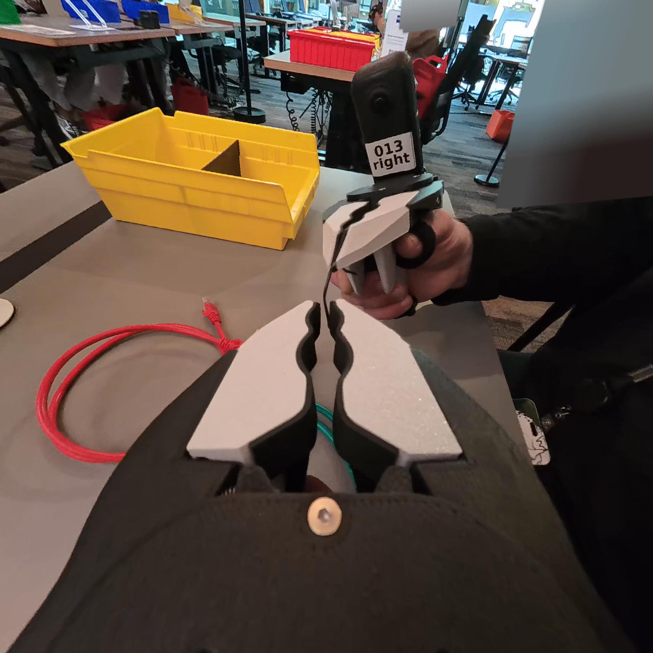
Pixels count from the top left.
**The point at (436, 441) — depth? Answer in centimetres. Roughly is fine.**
The camera is 7 centimetres from the point at (436, 441).

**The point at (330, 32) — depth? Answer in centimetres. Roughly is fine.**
The camera is 158 centimetres from the point at (330, 32).

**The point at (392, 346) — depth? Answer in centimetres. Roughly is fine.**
The camera is 10 centimetres from the point at (392, 346).

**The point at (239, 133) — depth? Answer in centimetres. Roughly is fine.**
The camera is 48 centimetres from the point at (239, 133).

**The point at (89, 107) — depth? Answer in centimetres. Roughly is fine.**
The camera is 217 centimetres from the point at (89, 107).

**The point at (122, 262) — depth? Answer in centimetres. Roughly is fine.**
The camera is 36 centimetres from the point at (122, 262).

